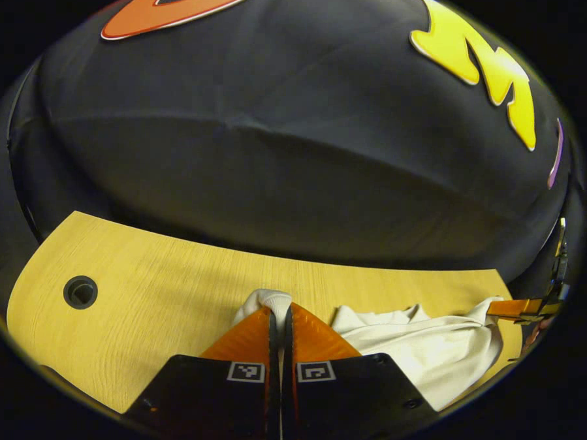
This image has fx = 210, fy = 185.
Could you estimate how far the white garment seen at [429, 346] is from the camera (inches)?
About 6.9 inches
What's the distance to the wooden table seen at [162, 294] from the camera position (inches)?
About 6.6 inches
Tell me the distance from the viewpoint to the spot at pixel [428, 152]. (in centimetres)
About 18.5 centimetres
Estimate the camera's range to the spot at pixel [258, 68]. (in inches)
About 5.3 inches
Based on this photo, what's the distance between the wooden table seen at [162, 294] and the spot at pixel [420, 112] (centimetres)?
About 33.6 centimetres
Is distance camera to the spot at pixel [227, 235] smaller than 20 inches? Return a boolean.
True
